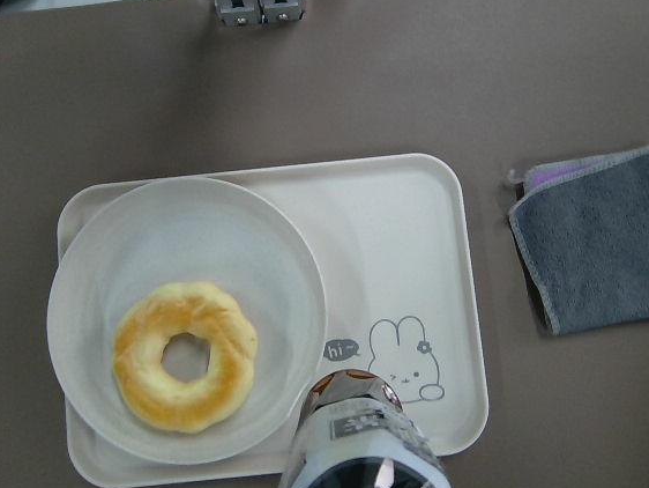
- the tea at (x=360, y=435) or the spot at (x=263, y=460) nearer to camera
a. the tea at (x=360, y=435)
b. the spot at (x=263, y=460)
- a
- Judging from the image, how far is the spot at (x=332, y=320) from the tea at (x=360, y=435)?
a. 7.7 inches
b. 16.0 inches
c. 3.7 inches
- a
- Find the depth of the spot at (x=387, y=2).
a. 29.2 inches
b. 16.8 inches
- b
- Depth to the spot at (x=332, y=320), please.
a. 10.7 inches
b. 24.1 inches
c. 36.1 inches
d. 16.0 inches
- d
- does the spot at (x=415, y=418) sit further than 11 inches away from the lens
a. No
b. Yes
- b
- Can you measure the spot at (x=179, y=252) to the spot at (x=263, y=460)?
a. 6.6 inches
b. 23.3 inches
c. 15.3 inches
d. 10.0 inches
- a
